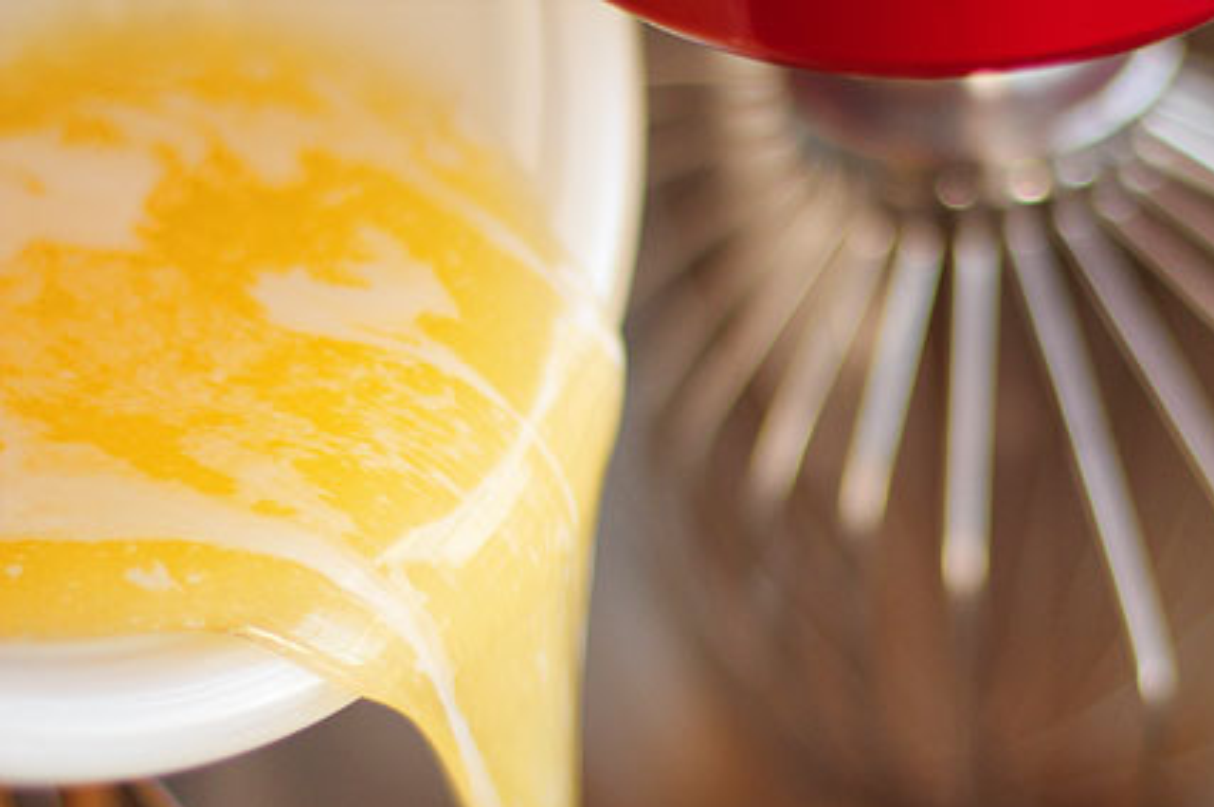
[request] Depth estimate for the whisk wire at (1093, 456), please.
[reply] The depth of the whisk wire at (1093, 456) is 374 millimeters.
